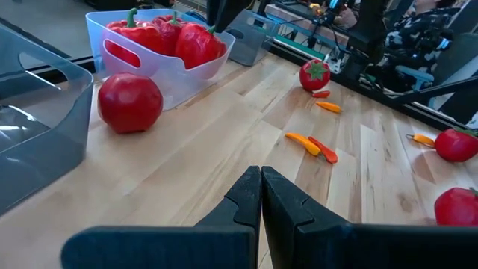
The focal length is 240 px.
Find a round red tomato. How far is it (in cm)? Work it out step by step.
Position in the image: (314, 75)
Endpoints: (314, 59), (314, 90)
Span in the image = 90 - 59 = 31 px
Actual span ~ 6.5 cm
Depth = focal length * actual span / span in the image = 240 * 6.5 / 31 = 50.3 cm
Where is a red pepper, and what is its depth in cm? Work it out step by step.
Position in the image: (199, 47)
Endpoints: (174, 53), (213, 36)
Span in the image = sqrt((213 - 174)**2 + (53 - 36)**2) = 43 px
Actual span ~ 6.8 cm
Depth = focal length * actual span / span in the image = 240 * 6.8 / 43 = 38.0 cm
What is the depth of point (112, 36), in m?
0.280
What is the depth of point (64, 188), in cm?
19.9
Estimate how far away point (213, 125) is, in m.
0.334
